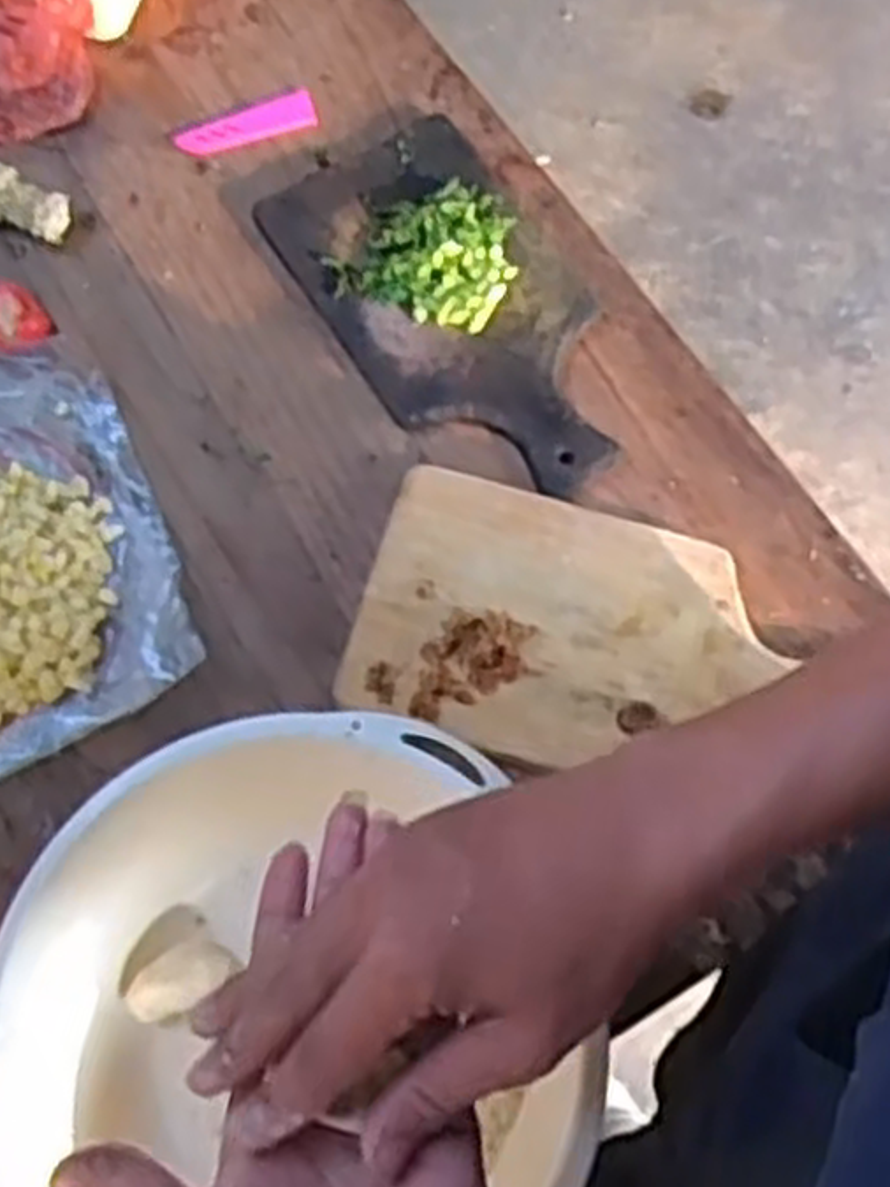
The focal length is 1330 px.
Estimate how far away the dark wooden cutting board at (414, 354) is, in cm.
77.5
